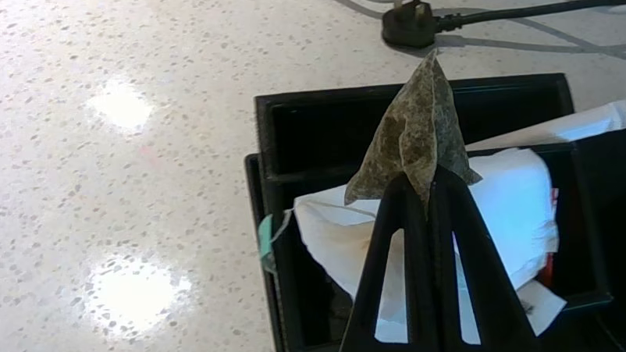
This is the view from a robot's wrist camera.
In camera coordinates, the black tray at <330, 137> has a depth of 0.255 m.
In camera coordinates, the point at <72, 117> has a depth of 0.335 m.
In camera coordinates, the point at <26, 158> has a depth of 0.321 m.
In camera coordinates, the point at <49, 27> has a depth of 0.364 m.
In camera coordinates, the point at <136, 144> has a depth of 0.329 m.
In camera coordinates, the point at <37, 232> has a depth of 0.302 m.
